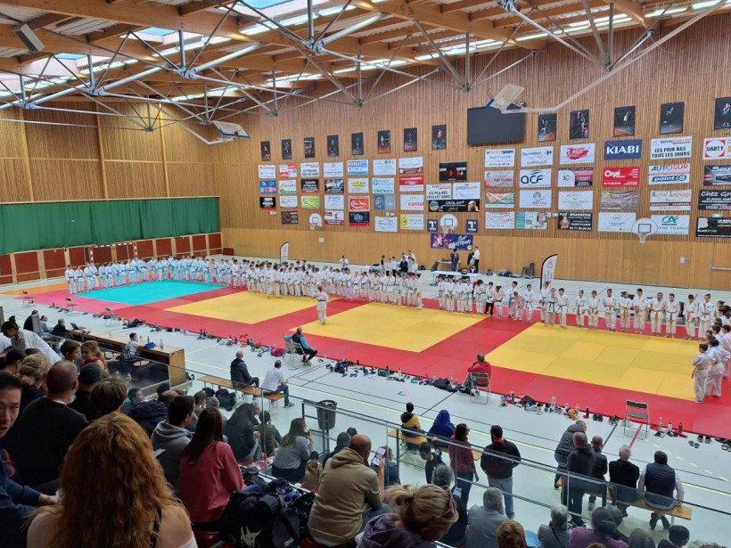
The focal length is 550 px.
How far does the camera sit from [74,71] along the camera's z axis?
73.7ft

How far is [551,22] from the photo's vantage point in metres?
21.3

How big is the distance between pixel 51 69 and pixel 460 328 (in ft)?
61.8

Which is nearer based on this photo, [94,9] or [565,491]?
[565,491]

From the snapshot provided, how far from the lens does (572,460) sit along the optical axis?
7.05 meters

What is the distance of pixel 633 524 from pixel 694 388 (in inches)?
339

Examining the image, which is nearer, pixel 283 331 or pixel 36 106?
pixel 283 331

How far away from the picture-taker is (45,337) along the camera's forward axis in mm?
11737

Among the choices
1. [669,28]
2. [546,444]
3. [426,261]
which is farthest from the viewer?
[426,261]

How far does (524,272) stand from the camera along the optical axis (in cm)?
2636

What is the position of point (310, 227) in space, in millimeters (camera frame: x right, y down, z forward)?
(-3348, -2836, 33953)

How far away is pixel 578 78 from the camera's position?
24.3 meters

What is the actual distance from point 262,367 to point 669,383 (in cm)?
987

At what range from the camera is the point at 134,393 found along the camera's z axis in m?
8.14

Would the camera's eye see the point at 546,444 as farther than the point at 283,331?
No

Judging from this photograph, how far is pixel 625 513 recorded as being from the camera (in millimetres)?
4838

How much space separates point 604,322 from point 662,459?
12.5 metres

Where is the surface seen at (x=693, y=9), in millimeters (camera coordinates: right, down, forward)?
(11791, -9527, 19785)

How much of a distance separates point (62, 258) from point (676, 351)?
29.9 m

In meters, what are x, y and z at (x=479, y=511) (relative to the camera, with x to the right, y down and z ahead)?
(1.06, 2.21, 5.15)

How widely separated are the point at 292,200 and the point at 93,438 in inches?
1295

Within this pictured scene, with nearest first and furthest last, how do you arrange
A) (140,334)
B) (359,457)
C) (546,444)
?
(359,457) → (546,444) → (140,334)

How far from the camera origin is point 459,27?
19.3 meters
